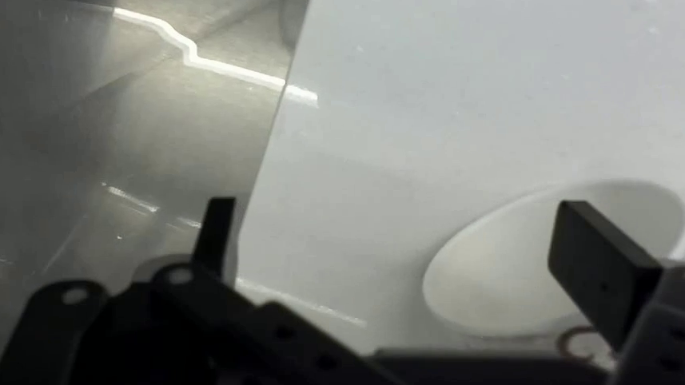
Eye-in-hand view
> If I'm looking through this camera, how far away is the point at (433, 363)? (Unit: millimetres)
98 mm.
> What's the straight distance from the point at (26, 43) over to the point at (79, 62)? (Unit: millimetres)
44 mm.
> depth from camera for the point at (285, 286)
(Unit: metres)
0.260 m.
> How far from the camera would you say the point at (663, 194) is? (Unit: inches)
9.4 in.
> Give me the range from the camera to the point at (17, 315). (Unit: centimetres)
45.7 cm.
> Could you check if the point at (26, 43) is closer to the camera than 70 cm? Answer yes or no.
Yes.
